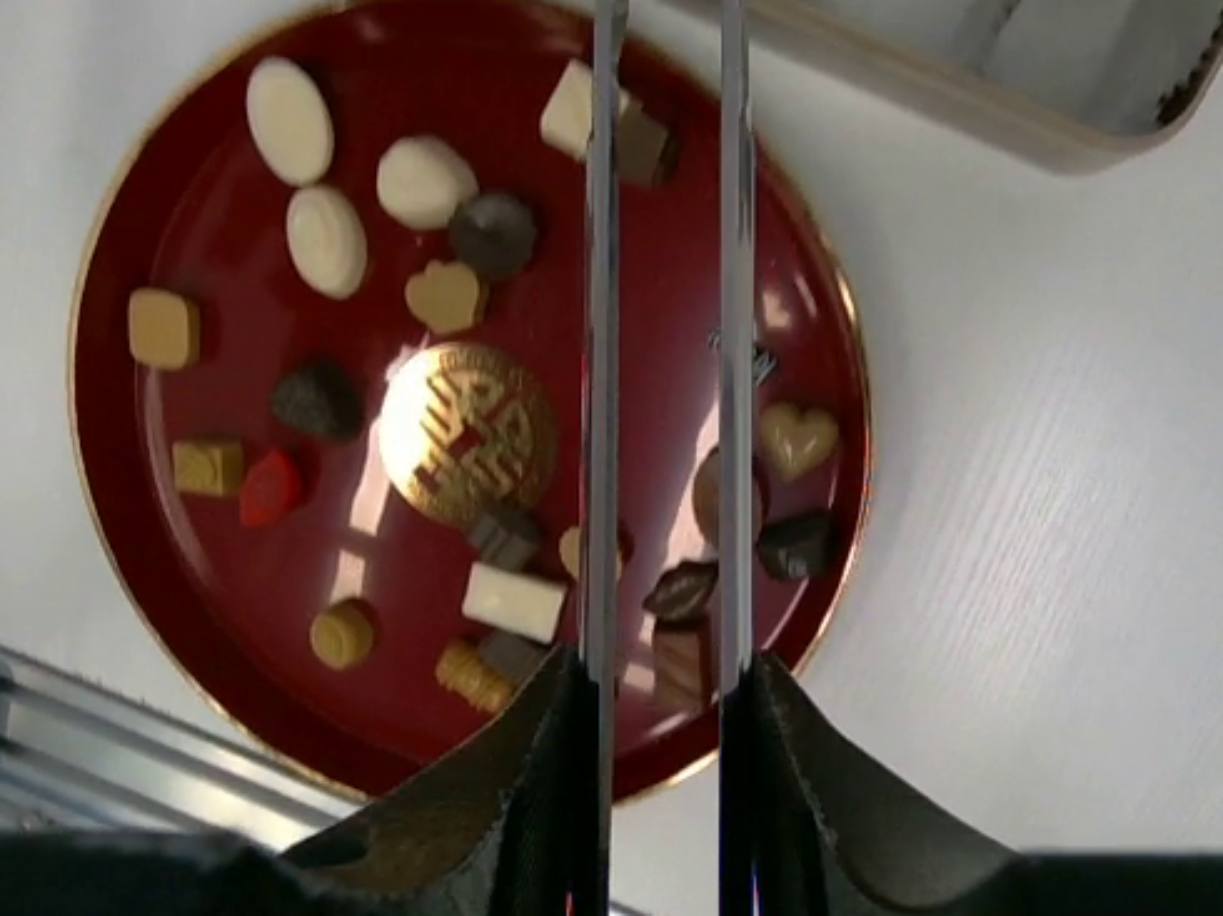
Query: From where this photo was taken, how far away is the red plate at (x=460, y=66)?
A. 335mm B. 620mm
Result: A
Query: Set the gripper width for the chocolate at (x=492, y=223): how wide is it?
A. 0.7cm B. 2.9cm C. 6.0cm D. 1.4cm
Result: B
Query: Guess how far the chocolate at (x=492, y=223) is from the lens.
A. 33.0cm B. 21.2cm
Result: A
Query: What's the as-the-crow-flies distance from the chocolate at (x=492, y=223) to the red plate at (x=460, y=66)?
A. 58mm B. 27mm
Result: A
